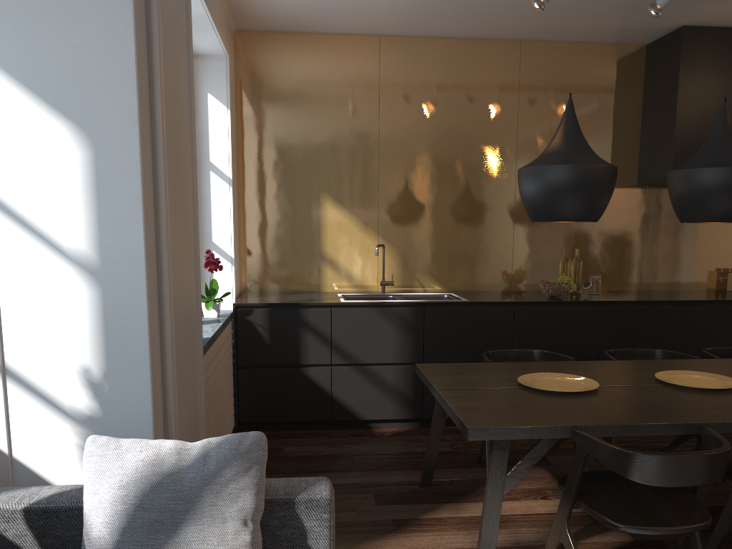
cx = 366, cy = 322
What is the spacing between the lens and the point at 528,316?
4.35 meters

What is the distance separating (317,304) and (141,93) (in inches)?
92.8

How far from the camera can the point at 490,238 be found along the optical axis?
4.96 meters

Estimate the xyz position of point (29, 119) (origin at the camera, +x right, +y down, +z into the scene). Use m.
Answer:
(-1.01, -0.61, 1.89)

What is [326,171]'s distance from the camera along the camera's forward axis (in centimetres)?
477

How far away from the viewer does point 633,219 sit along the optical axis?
505 centimetres

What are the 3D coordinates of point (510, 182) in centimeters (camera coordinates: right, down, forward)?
(112, -108, 491)

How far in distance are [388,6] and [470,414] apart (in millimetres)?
2913

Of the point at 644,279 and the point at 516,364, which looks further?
the point at 644,279

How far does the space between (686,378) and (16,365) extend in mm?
2822

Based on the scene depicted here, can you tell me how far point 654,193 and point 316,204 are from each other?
269cm

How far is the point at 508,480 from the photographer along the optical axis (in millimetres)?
2354

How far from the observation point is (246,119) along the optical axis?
4658 mm

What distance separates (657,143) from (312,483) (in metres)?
4.14

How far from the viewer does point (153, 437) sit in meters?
2.07

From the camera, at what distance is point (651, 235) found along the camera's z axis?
509 cm

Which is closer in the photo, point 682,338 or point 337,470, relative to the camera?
point 337,470

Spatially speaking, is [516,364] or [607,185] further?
[516,364]

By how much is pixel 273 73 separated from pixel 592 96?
2437 mm

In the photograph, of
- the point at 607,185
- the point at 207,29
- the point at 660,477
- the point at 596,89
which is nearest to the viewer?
the point at 660,477

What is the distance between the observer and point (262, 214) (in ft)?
15.6

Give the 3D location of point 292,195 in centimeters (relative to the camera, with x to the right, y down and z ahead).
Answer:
(-55, -95, 477)

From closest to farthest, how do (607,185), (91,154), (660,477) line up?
(91,154), (660,477), (607,185)
